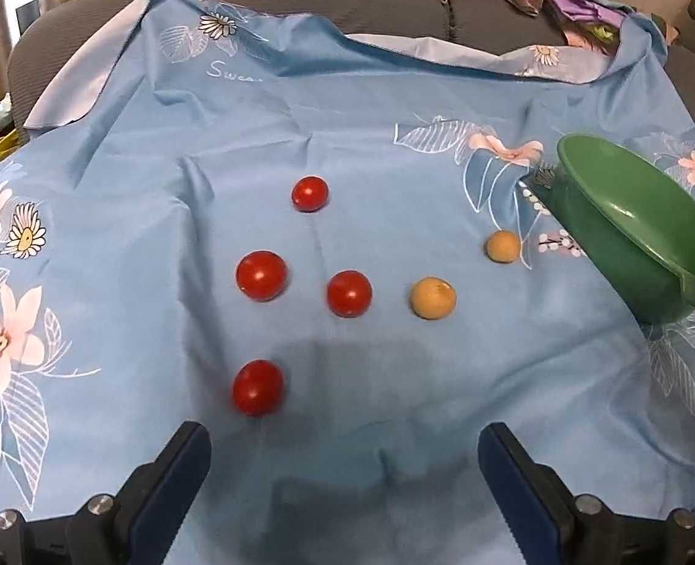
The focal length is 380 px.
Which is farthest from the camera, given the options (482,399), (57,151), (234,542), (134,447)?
(57,151)

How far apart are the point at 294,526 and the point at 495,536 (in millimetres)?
94

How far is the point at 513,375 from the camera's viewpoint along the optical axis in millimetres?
201

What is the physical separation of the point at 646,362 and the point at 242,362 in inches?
10.22

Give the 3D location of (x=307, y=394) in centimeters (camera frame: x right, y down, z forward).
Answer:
(-2.2, 5.9, 19.3)

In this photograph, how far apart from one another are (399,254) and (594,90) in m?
0.649

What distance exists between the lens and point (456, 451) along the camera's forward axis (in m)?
0.157

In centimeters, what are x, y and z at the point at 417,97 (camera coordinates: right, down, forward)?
(9.5, -26.0, 47.2)

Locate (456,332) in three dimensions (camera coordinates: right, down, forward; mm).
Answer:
(68, 31, 227)

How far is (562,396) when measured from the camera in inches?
6.98

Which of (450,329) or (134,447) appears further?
(450,329)

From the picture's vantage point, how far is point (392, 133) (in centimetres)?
33.9

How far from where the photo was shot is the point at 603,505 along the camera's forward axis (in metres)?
0.059

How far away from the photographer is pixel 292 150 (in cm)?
31.5

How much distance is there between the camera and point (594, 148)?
31.3 cm

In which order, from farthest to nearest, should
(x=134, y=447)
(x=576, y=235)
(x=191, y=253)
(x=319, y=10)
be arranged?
(x=319, y=10) → (x=576, y=235) → (x=191, y=253) → (x=134, y=447)

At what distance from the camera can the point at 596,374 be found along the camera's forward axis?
0.597 ft

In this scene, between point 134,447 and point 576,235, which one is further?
point 576,235

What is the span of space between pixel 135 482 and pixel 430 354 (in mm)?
177

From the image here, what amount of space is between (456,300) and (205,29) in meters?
0.521

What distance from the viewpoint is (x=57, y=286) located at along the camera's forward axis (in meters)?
0.220

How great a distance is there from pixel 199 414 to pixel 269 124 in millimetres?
276
